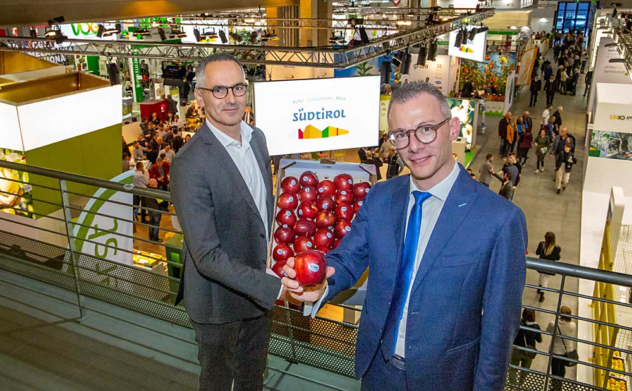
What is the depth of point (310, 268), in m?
1.71
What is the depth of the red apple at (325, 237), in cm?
289.3
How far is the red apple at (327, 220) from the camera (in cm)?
297.5
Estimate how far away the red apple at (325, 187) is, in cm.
323.4
